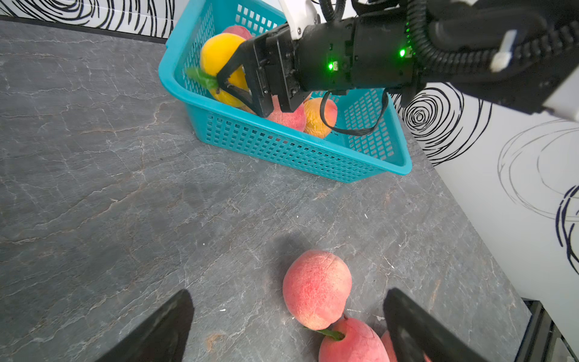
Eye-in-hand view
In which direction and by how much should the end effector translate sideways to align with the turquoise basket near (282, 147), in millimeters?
8 mm left
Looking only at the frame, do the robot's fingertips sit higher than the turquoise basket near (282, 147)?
no
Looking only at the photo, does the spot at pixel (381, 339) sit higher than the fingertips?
no
